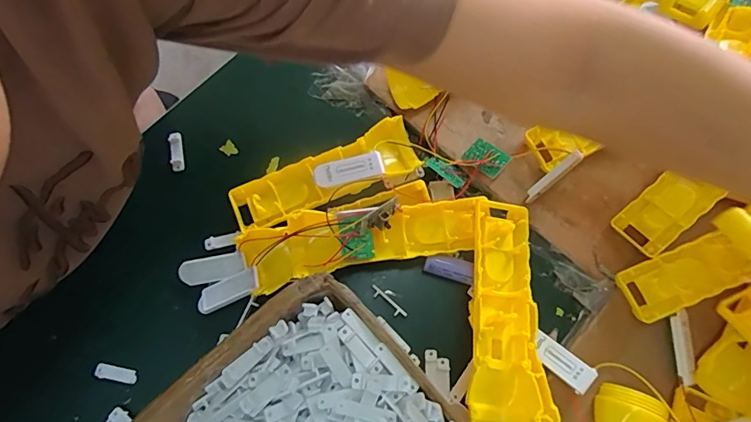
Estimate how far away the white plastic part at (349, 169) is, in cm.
36.1
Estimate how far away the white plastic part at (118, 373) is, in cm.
34.5
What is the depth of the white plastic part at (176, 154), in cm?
39.8
